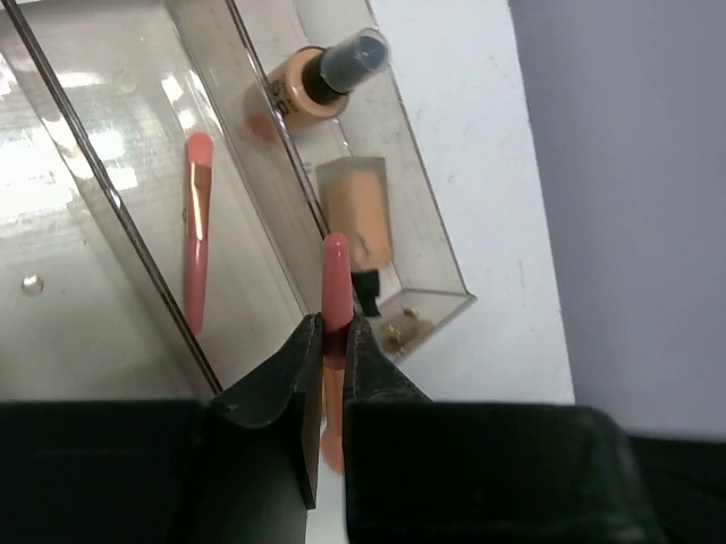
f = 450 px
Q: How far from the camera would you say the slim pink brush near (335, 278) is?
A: 13.2 centimetres
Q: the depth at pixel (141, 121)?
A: 22.5 centimetres
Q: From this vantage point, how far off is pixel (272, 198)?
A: 25.8 centimetres
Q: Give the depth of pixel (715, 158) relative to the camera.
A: 36.7 centimetres
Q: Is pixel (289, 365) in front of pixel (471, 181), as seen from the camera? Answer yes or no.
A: yes
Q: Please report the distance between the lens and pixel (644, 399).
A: 48.2 centimetres
